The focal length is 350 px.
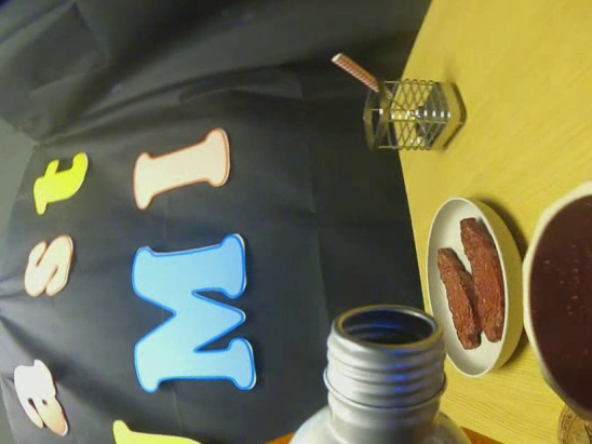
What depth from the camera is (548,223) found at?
0.281ft

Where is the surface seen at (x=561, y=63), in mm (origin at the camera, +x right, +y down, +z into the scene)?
(192, -166, 200)

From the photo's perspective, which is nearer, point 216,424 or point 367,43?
point 216,424

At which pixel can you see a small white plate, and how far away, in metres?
(447,250), 0.381 metres

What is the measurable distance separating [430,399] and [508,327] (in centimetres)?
21.0

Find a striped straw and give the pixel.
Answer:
(355, 71)

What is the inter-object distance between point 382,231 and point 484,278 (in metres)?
0.385

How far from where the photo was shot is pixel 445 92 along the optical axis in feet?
1.287

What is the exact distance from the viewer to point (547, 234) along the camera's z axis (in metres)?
0.088

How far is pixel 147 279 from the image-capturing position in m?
0.722

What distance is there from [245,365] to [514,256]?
519mm

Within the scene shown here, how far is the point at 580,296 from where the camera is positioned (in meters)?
0.090

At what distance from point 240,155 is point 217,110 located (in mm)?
206

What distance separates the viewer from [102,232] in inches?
32.11

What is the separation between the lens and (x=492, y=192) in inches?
13.51

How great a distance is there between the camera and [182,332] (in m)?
0.650

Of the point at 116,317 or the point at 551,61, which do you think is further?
the point at 116,317

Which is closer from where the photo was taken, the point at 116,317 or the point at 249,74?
the point at 116,317

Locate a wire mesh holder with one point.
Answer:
(413,115)

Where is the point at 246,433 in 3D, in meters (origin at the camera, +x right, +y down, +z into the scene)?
(-0.114, 0.429, 0.537)
